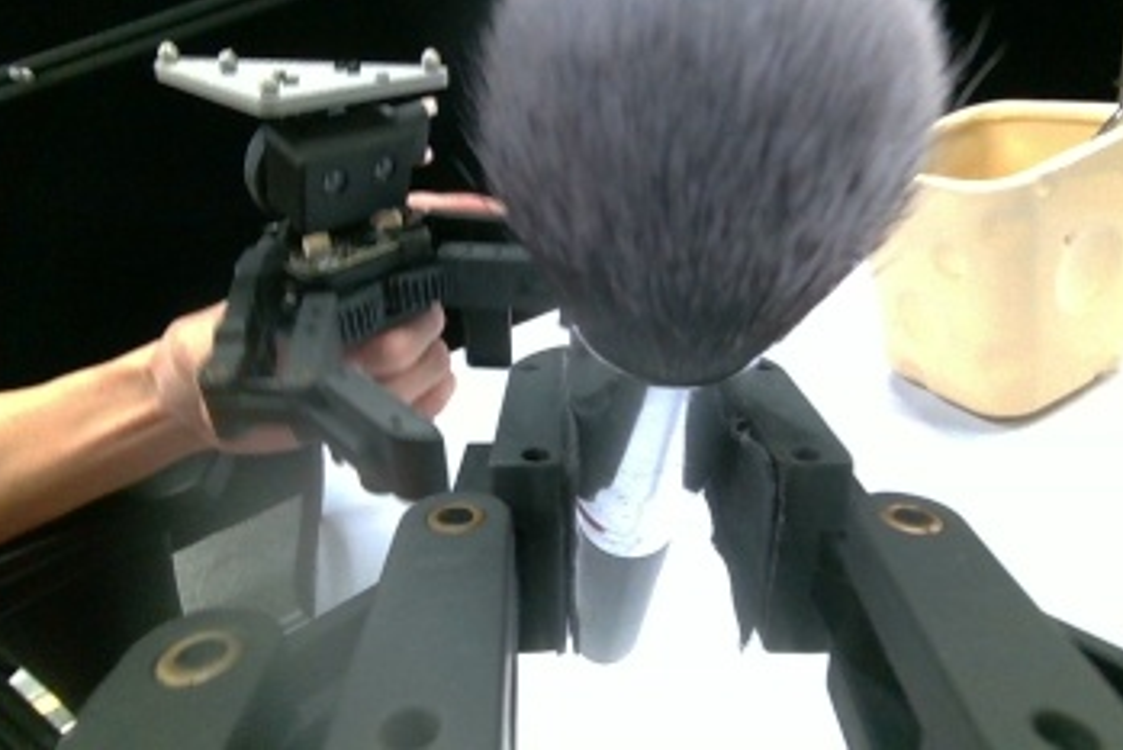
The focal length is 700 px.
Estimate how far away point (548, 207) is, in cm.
6.3
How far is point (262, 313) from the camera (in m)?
0.21
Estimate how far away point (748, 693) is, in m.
0.23
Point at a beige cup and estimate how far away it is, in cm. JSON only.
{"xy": [1008, 255], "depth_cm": 25.1}
